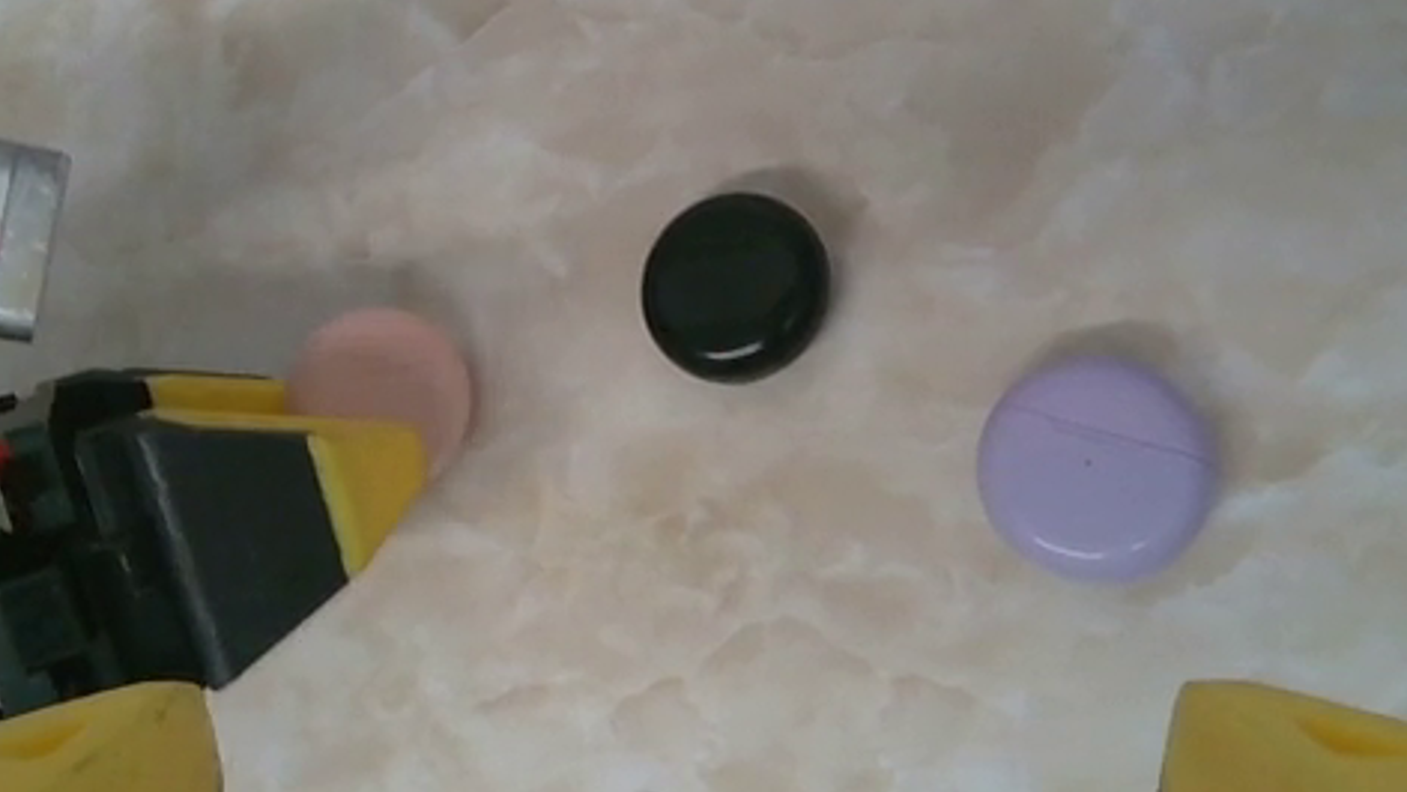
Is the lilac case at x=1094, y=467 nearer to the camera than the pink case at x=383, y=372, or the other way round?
lilac case
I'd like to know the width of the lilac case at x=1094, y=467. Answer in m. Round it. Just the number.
0.05
